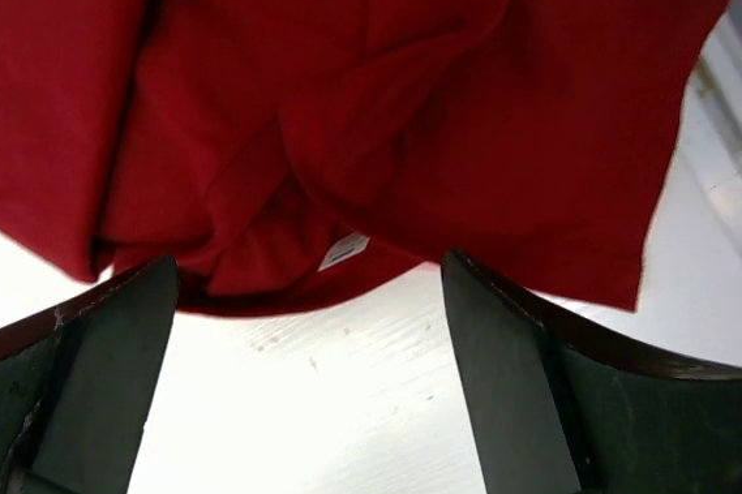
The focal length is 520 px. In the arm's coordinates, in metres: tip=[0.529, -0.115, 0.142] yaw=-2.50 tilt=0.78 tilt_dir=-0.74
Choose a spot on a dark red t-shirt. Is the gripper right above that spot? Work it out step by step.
Dark red t-shirt: at (339, 61)
Going straight down, the gripper lands at: (345, 226)
Error right in the image ≈ 0.001 m
Error up in the image ≈ 0.064 m
Image right, in the arm's axes = (cos(yaw), sin(yaw)) = (cos(-2.50), sin(-2.50)) = (-0.801, -0.598)
Image up, in the arm's axes = (-sin(yaw), cos(yaw)) = (0.598, -0.801)
Move = error right × image right + error up × image up = 0.001 × (-0.801, -0.598) + 0.064 × (0.598, -0.801) = (0.037, -0.052) m
Target = tip + move = (0.529, -0.115) + (0.037, -0.052) = (0.566, -0.167) m
Distance to move = √(0.037² + (-0.052)²) = 0.064 m
Lined up (within 0.02 m)? 0.064 ≥ 0.02, so no
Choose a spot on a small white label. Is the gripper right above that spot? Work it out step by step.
Small white label: at (344, 252)
Going straight down, the gripper lands at: (345, 226)
Error right in the image ≈ -0.004 m
Error up in the image ≈ -0.015 m
Image right, in the arm's axes = (cos(yaw), sin(yaw)) = (cos(-2.50), sin(-2.50)) = (-0.801, -0.598)
Image up, in the arm's axes = (-sin(yaw), cos(yaw)) = (0.598, -0.801)
Move = error right × image right + error up × image up = -0.004 × (-0.801, -0.598) + (-0.015) × (0.598, -0.801) = (-0.006, 0.014) m
Target = tip + move = (0.529, -0.115) + (-0.006, 0.014) = (0.523, -0.101) m
Distance to move = √((-0.006)² + 0.014²) = 0.015 m
Lined up (within 0.02 m)? 0.015 < 0.02, so yes
